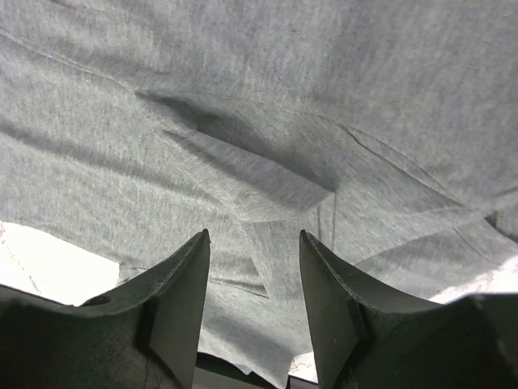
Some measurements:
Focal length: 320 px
sideways offset of the grey cloth located at 354,123 from fingertips:
right: 56 mm
the grey cloth located at 354,123 forward distance from tips along the gripper's pointing direction:
61 mm
